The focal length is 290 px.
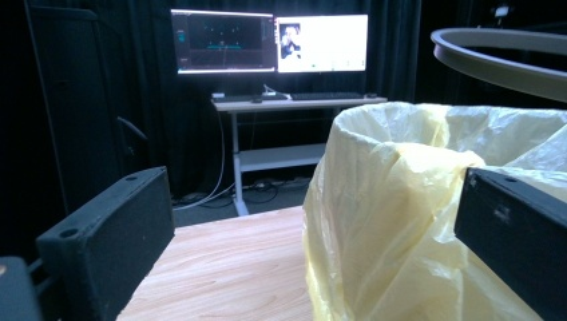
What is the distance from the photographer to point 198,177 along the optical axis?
2141 mm

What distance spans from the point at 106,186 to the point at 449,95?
5.761 ft

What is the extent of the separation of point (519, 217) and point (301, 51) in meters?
1.953

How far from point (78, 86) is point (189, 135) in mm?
871

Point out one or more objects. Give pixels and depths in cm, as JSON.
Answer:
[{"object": "bag", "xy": [401, 221], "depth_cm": 13.8}]

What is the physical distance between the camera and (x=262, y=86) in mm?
1962

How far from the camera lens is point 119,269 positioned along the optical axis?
6.6 cm

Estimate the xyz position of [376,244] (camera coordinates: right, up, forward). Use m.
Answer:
(0.052, -0.046, 0.162)

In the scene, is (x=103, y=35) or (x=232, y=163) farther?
(x=232, y=163)

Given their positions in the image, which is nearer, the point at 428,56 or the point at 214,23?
the point at 428,56

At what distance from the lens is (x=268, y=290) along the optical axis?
40.2cm

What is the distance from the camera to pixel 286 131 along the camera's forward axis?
2128 millimetres

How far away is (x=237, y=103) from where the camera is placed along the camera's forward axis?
1.576 m

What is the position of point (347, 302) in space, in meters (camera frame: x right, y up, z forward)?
(0.046, -0.103, 0.211)

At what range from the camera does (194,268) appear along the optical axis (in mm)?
448

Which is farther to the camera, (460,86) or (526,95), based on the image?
(460,86)

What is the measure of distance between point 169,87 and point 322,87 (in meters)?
1.058

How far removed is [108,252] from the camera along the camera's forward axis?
0.063m
